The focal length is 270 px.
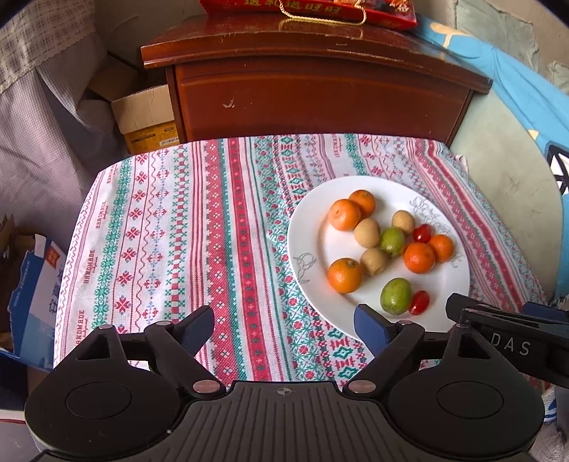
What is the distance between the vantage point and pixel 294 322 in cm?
22.3

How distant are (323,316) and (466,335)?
0.456ft

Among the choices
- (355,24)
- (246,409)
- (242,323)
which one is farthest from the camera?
(355,24)

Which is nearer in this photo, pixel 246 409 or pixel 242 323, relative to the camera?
pixel 246 409

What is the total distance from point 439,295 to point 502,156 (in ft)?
0.877

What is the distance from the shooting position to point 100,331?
0.079 meters

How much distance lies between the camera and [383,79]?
28.3 centimetres

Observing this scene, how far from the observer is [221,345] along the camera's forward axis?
0.207 m

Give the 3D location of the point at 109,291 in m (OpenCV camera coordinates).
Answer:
(-0.173, 0.045, 0.218)

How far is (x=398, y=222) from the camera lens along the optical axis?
261 mm

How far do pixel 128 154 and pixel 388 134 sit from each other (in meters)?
0.490

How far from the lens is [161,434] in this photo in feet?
0.135

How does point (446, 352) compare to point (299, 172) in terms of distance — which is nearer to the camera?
point (446, 352)

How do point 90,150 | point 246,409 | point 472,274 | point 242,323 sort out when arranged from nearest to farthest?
point 246,409 < point 242,323 < point 472,274 < point 90,150

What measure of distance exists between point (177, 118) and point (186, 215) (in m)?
0.141

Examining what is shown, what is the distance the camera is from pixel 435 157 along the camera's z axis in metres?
0.376

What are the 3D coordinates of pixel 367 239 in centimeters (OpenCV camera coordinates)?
(8.0, -0.6, 25.1)

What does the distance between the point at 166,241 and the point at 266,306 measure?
0.413 feet

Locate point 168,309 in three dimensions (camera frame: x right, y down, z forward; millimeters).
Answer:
(-104, 57, 217)

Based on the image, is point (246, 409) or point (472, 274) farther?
point (472, 274)

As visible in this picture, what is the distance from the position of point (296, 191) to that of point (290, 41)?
0.576 feet

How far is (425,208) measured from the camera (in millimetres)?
293

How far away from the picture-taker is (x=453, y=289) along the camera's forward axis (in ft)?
0.772
